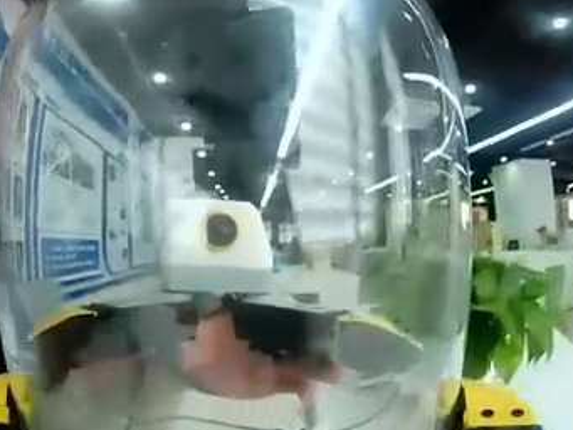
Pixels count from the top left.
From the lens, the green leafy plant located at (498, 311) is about 44.6 centimeters away.
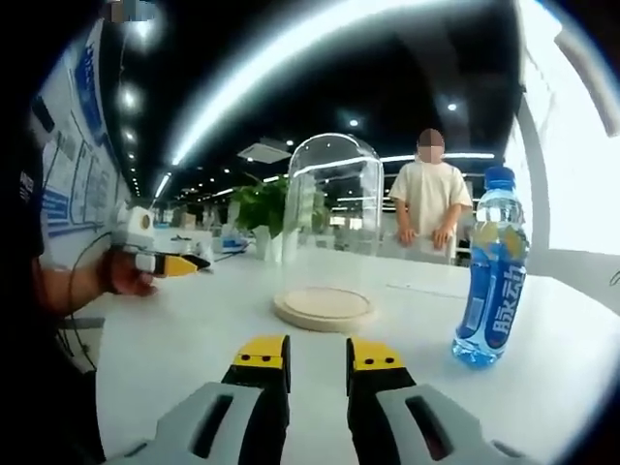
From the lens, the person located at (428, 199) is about 117.3 centimeters away.
